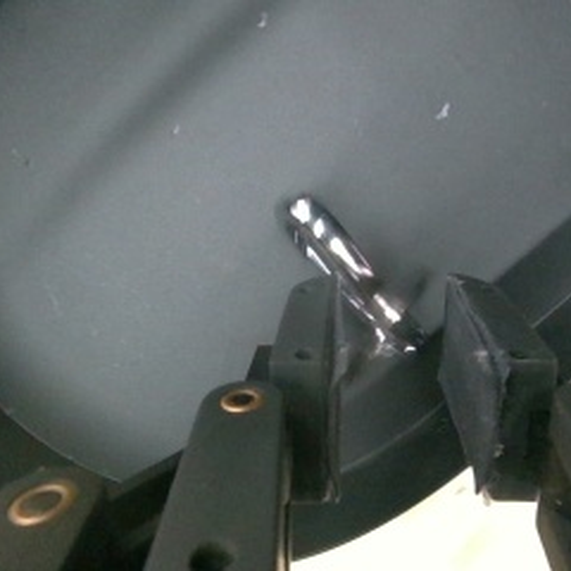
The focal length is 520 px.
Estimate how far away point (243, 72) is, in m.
0.122
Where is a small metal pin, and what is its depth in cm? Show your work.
Position in the image: (322, 241)
Opposite edges: (289, 202), (417, 346)
Size in pixels = sqrt((417 - 289)^2 + (346 - 202)^2) = 193 px
True size ≈ 4.7 cm
Distance = focal length * true size / size in pixels = 520 * 4.7 / 193 = 12.7 cm
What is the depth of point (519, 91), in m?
0.124
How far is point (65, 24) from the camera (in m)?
0.119
